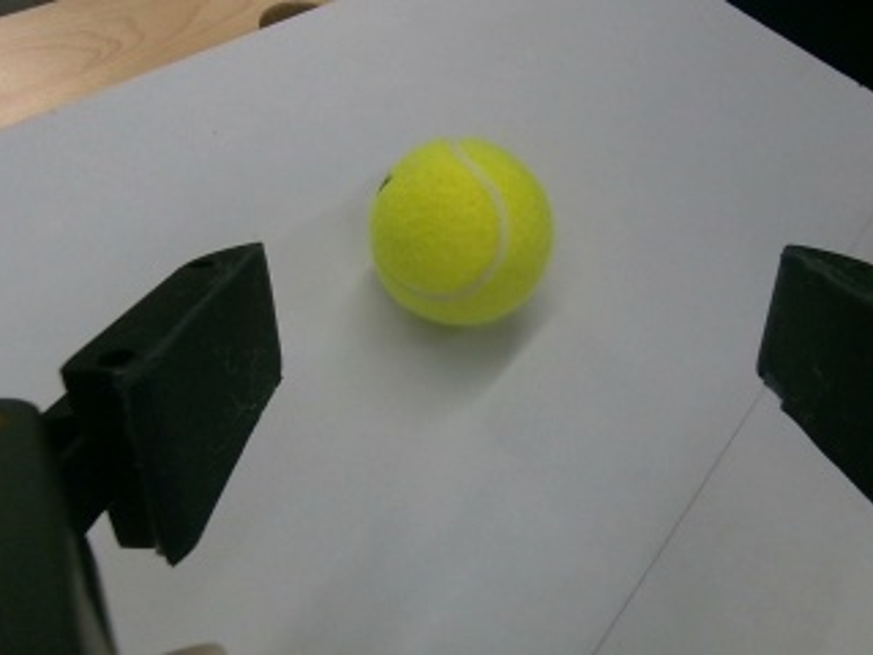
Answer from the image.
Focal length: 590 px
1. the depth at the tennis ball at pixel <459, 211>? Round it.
Around 7 inches
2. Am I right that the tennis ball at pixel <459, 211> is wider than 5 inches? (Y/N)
N
